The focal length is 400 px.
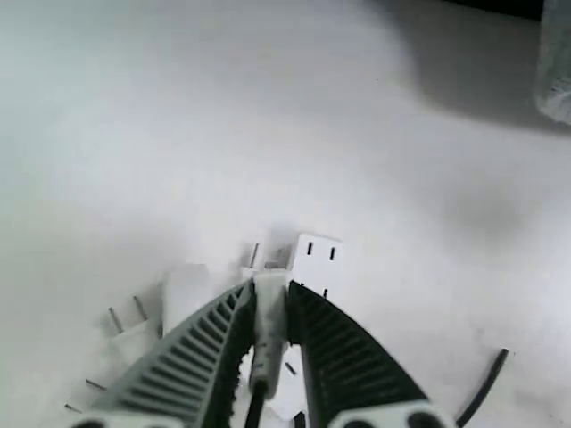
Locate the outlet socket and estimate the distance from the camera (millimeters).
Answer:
(318, 254), 200 millimeters

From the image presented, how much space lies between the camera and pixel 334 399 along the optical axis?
0.277 feet

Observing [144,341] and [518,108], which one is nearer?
[144,341]

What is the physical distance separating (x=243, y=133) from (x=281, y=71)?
47 millimetres

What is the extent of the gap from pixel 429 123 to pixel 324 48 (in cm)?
7.9

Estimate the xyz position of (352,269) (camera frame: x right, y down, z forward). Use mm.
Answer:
(41, 32, 216)

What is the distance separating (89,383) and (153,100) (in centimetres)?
15.2

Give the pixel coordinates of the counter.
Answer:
[135, 134]

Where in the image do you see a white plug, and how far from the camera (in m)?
(265, 349), 0.118 m

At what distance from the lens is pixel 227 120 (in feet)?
0.77

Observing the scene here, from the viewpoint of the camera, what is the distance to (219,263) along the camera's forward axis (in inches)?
8.24

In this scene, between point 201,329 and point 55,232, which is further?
point 55,232

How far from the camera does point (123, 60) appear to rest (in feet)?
0.79

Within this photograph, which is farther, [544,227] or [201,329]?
[544,227]

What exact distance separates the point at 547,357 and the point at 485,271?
0.171ft

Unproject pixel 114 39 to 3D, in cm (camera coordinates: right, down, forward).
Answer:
(-9.7, -10.2, 24.2)

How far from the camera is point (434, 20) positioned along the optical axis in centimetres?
26.5

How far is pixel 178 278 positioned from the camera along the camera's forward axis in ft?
0.59

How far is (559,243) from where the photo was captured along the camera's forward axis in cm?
22.9

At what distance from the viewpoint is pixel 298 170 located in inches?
9.07
